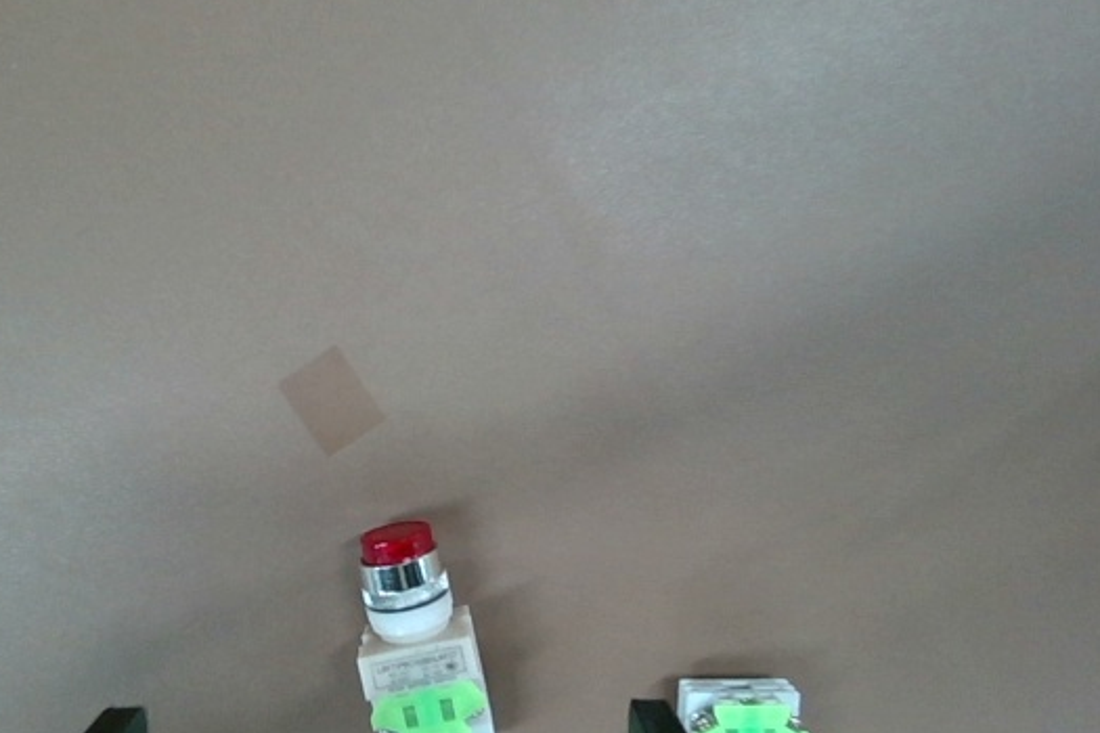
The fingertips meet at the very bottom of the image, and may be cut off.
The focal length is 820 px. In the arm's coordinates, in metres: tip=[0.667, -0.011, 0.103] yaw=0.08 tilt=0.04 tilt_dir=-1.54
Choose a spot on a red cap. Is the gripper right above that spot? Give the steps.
Red cap: at (392, 543)
Spot straight below the gripper: (411, 582)
Gap right in the image ≈ -0.006 m
Gap up in the image ≈ 0.012 m
Image right, in the arm's axes = (cos(yaw), sin(yaw)) = (cos(0.08), sin(0.08)) = (0.997, 0.080)
Image up, in the arm's axes = (-sin(yaw), cos(yaw)) = (-0.080, 0.997)
Move = gap right × image right + gap up × image up = -0.006 × (0.997, 0.080) + 0.012 × (-0.080, 0.997) = (-0.007, 0.011) m
New position = tip + move = (0.667, -0.011) + (-0.007, 0.011) = (0.660, 0.000) m
Length of the move = √((-0.007)² + 0.011²) = 0.013 m
Lined up (within 0.02 m)? 0.013 < 0.02, so yes
